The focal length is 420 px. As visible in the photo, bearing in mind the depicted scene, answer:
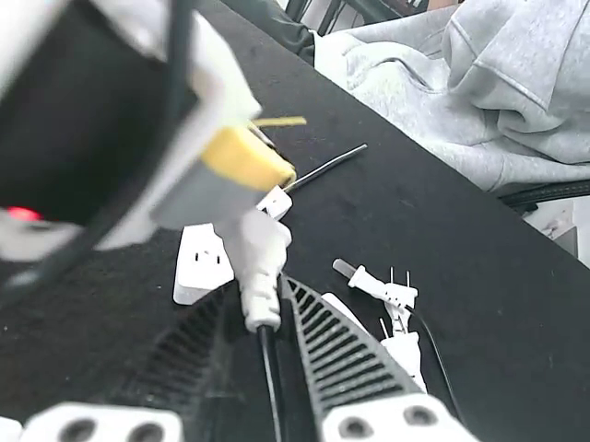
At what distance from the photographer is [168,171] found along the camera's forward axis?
8.0 centimetres

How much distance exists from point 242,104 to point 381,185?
0.900ft

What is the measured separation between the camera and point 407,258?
1.003 ft

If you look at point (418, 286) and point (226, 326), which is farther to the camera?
point (418, 286)

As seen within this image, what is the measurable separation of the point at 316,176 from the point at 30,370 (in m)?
0.215

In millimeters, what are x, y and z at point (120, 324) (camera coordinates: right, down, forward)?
(-81, 52, 199)

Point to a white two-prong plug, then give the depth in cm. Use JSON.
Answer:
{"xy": [257, 260], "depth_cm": 11.6}

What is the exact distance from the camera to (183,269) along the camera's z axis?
209mm

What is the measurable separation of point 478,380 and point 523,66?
0.377 metres

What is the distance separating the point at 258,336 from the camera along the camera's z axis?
11.2 centimetres

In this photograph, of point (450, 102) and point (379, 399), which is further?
point (450, 102)

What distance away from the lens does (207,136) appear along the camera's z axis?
8.0 cm

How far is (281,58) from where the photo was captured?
1.309 ft

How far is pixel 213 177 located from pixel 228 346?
0.135ft

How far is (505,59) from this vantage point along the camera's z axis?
1.584 ft

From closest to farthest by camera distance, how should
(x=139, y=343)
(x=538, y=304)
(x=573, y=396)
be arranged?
(x=139, y=343) < (x=573, y=396) < (x=538, y=304)

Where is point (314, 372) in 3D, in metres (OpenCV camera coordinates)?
(0.005, 0.033, 0.088)

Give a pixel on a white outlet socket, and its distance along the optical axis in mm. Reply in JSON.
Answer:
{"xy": [200, 261], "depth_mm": 213}

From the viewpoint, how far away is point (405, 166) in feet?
1.232
